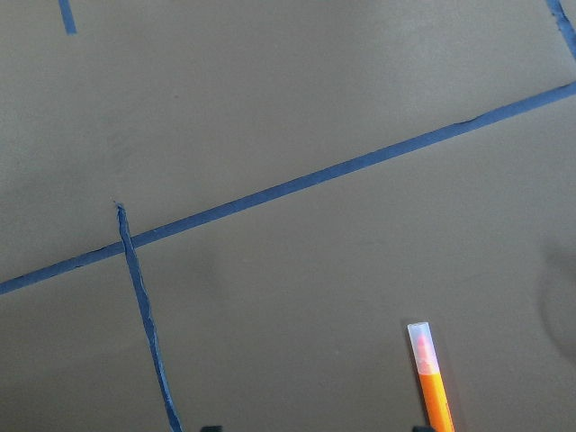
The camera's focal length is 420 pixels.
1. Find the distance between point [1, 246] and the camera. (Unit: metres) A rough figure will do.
0.37 meters
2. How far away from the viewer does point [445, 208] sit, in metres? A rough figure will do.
0.33 meters
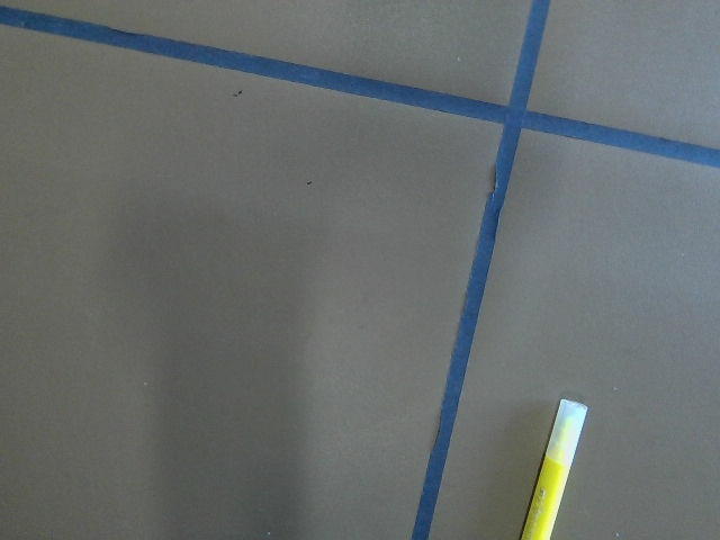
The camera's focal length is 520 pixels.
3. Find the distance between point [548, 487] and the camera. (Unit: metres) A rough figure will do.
0.32 meters
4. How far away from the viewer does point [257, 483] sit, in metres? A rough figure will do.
0.32 meters
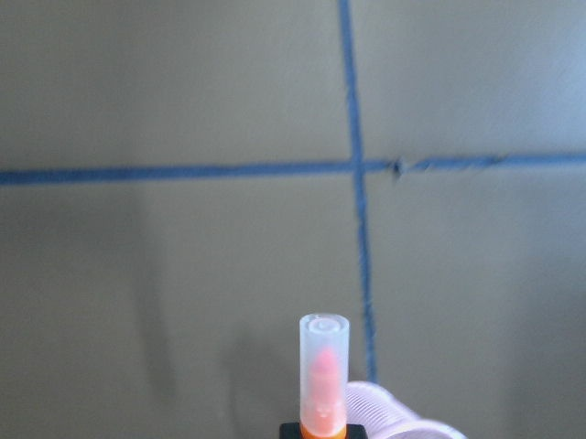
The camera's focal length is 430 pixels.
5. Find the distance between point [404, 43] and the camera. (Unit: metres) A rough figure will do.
0.36 meters
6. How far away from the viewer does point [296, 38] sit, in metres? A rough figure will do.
0.34 meters
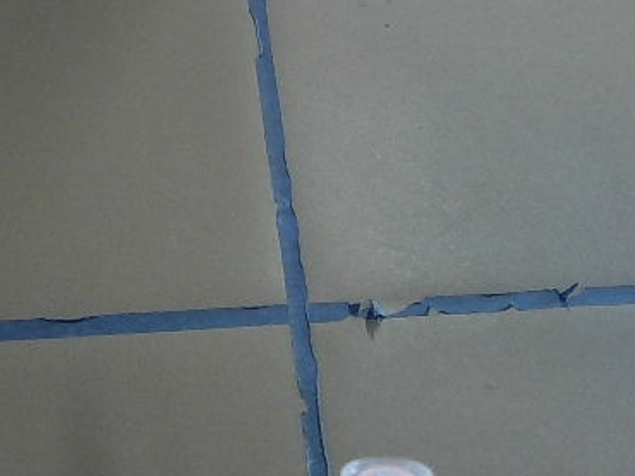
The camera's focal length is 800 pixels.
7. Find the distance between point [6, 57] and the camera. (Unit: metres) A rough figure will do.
0.43 meters
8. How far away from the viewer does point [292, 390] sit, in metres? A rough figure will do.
0.34 meters
